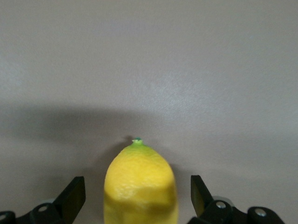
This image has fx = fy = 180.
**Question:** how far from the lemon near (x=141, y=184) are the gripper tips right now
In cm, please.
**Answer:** Approximately 4.2 cm.

